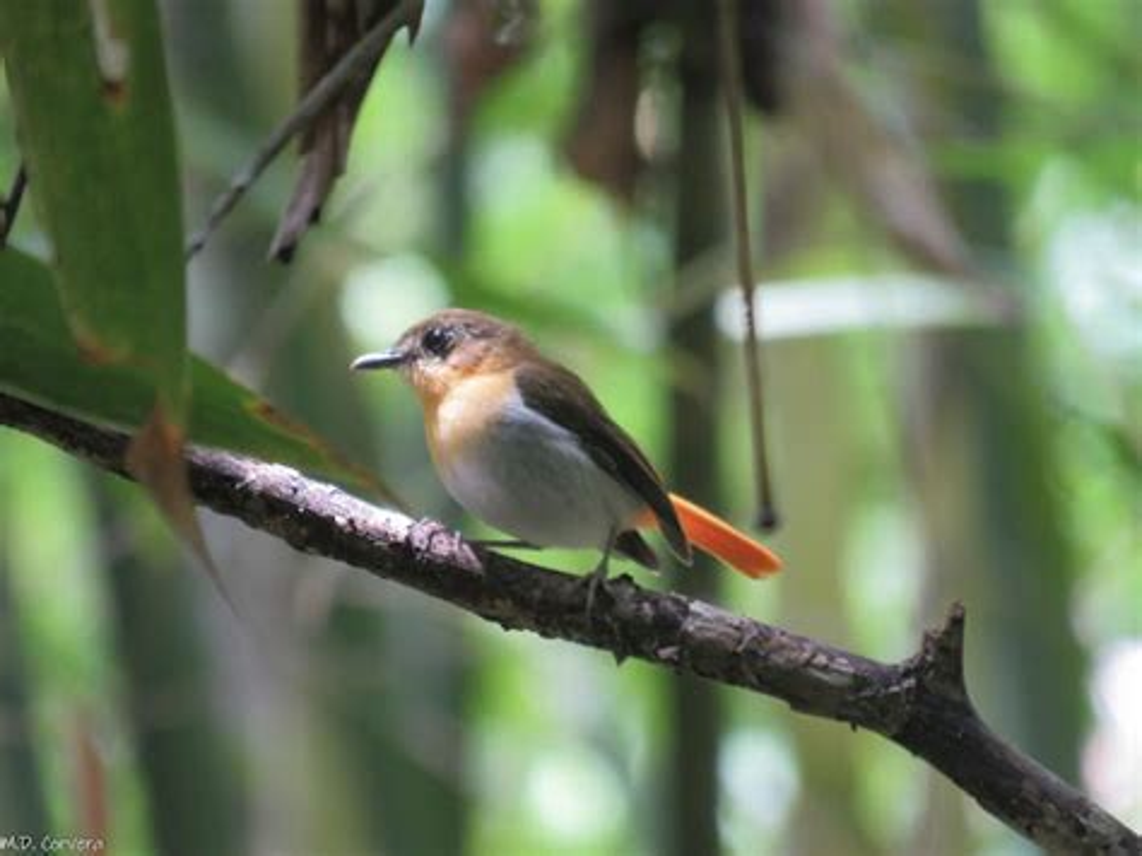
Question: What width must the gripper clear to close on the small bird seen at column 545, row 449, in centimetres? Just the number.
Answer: 4.2

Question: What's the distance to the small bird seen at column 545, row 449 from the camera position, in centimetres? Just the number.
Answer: 69.7

